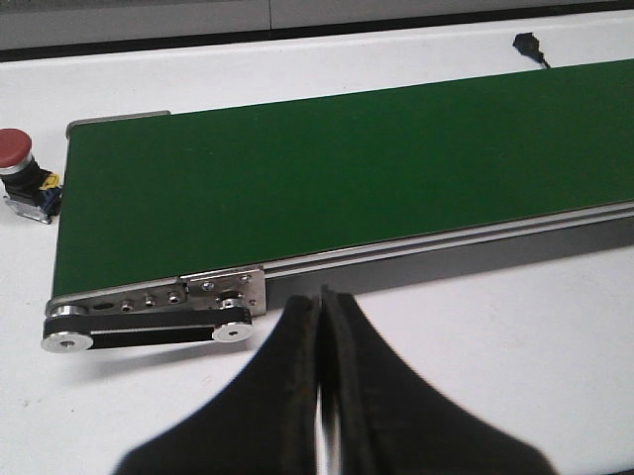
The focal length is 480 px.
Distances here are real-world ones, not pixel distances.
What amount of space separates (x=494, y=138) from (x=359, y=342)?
0.331 metres

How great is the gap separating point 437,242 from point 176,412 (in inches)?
8.27

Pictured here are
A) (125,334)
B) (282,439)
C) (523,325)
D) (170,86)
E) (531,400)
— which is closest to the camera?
(282,439)

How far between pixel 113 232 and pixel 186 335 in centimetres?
8.5

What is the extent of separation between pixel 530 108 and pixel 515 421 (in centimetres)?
24.4

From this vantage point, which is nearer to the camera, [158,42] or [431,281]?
[431,281]

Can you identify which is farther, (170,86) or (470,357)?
(170,86)

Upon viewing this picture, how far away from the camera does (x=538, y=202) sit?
0.347 metres

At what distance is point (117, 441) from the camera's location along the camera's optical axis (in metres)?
0.314

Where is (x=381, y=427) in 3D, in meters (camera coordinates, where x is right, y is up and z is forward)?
(0.009, -0.028, 0.065)

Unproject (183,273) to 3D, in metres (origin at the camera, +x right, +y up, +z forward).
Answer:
(-0.085, -0.037, 0.307)

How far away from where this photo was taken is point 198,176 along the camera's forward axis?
35.5cm

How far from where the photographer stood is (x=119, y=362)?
1.128ft

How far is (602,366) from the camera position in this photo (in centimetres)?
35.0

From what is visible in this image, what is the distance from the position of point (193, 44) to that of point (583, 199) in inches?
16.96

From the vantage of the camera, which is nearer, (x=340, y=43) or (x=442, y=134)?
(x=442, y=134)

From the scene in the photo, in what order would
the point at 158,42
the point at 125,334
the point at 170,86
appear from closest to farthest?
the point at 125,334, the point at 170,86, the point at 158,42

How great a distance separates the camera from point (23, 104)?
491 mm

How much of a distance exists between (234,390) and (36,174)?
0.373 metres

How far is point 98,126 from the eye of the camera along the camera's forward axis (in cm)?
38.1

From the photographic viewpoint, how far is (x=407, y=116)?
39.8 centimetres

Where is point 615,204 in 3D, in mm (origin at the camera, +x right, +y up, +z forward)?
(213, 8, 350)

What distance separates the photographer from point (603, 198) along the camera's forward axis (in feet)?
1.151
